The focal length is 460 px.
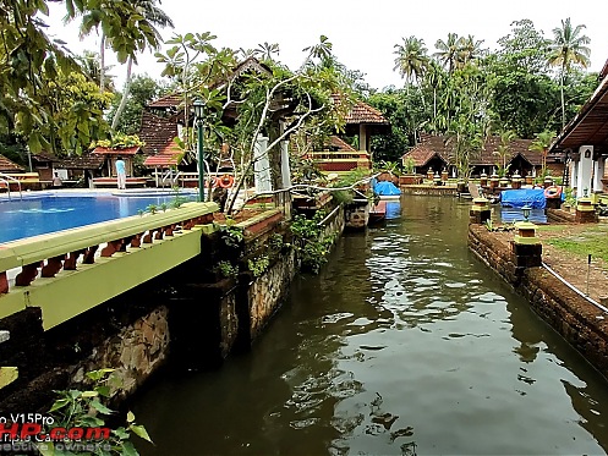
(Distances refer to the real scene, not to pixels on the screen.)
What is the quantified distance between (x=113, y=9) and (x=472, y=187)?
96.3 ft

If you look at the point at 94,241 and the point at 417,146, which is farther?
the point at 417,146

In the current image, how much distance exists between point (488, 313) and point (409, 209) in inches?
659

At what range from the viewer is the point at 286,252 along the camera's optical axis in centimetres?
1019

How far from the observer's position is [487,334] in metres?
7.51

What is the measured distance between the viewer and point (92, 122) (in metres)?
4.00

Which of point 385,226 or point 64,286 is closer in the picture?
point 64,286

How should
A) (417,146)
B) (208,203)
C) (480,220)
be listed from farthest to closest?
(417,146)
(480,220)
(208,203)

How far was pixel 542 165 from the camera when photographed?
116 feet

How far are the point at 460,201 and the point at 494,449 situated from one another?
25.5 metres

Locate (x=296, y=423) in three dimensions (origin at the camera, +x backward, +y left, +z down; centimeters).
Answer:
(-541, 6, 227)

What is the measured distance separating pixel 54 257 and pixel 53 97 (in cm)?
136

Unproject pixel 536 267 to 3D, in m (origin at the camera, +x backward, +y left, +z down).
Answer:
(-9.09, -4.90, 0.83)

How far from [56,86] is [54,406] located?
257 cm

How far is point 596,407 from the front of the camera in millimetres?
5063

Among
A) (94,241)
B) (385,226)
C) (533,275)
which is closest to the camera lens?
(94,241)

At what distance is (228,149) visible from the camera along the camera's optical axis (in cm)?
1279

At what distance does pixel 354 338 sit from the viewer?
7.82 metres

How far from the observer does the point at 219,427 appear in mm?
5399

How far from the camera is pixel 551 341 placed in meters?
7.00

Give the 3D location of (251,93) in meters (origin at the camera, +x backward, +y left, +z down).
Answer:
(-10.04, 1.06, -2.86)

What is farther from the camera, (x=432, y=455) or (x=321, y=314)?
(x=321, y=314)

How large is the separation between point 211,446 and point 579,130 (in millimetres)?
16170
